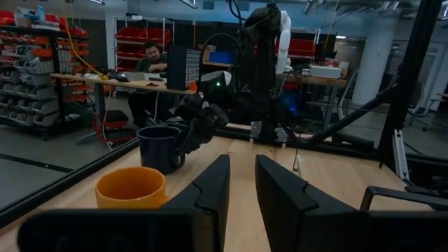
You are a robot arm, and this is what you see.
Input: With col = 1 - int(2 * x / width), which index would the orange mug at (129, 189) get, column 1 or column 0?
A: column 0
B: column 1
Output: B
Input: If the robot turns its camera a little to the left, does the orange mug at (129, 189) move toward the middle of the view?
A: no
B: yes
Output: B
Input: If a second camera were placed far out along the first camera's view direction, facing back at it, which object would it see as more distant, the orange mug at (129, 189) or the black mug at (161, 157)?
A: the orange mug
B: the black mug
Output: A
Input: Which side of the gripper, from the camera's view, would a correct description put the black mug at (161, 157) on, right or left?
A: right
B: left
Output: B
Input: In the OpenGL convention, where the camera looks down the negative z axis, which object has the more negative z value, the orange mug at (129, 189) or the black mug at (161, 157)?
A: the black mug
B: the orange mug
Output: A
